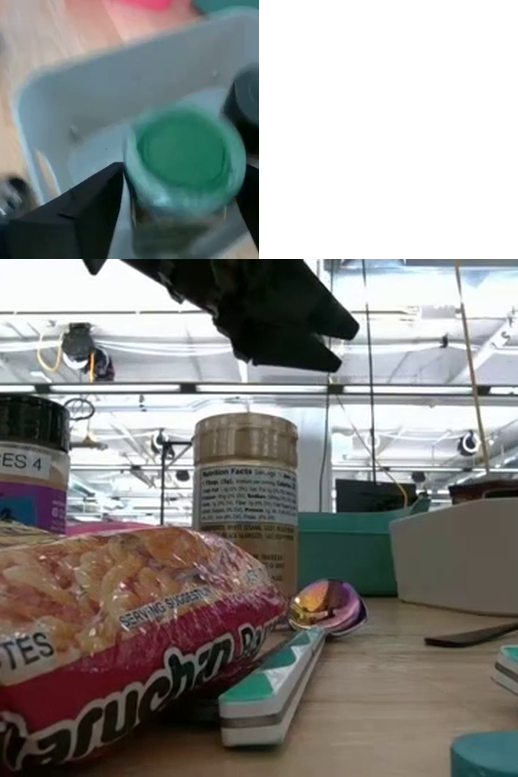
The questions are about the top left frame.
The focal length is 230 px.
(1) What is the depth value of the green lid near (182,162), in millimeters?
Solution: 83 millimeters
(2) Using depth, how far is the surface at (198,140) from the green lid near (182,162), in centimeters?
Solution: 1.1 centimeters
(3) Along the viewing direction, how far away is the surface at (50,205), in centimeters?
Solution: 6.8 centimeters
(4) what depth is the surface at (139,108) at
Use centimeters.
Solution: 22.0 centimeters
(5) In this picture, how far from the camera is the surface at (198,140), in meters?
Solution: 0.086 meters
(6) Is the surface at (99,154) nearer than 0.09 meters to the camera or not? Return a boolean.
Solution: false
